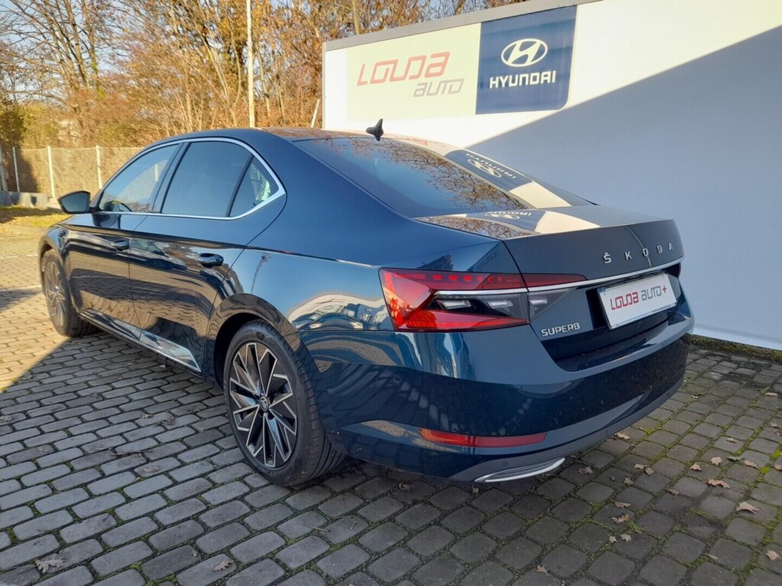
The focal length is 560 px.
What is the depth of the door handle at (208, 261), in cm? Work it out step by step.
Edges: (196, 259), (223, 261)
True span ≈ 10.4 cm
Span in pixels = √((223 - 196)² + (261 - 259)²) = 27 px
Distance from the camera = focal length · true span / span in pixels = 560 · 10.4 / 27 = 215.7 cm
